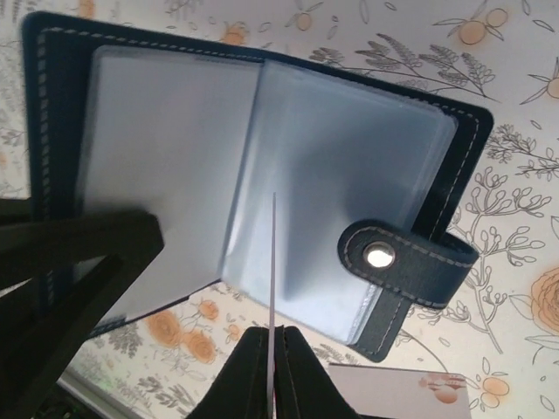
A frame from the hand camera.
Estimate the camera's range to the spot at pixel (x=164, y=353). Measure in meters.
It's roughly 0.334 meters from the lens.

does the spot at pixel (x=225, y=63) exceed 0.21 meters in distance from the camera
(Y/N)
N

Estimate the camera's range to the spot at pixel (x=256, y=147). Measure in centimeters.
14.8 centimeters from the camera.

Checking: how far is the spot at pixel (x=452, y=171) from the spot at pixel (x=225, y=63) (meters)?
About 0.079 meters.

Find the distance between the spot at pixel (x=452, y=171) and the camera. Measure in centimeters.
Its depth is about 11.6 centimeters.

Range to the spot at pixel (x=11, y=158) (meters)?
It's roughly 0.373 meters from the lens.

